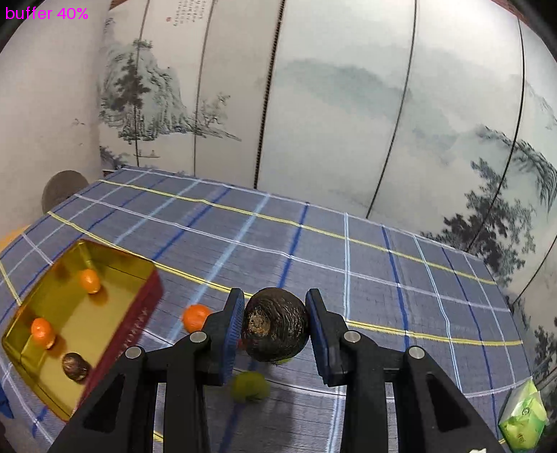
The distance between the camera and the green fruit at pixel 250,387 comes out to 16.6 cm.
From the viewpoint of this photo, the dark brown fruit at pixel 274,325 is 9.8 cm away.
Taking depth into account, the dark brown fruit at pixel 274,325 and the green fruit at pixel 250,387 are 12.6 cm apart.
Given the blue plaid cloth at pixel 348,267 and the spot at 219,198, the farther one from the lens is the spot at 219,198.
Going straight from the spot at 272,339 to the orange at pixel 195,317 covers 16.6 cm.
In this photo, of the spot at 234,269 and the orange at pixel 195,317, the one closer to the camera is the orange at pixel 195,317.
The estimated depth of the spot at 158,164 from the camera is 126.0 cm.
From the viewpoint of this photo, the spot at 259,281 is 32.8 cm away.
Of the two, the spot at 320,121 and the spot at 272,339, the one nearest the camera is the spot at 272,339.
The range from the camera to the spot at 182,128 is 110.6 cm.
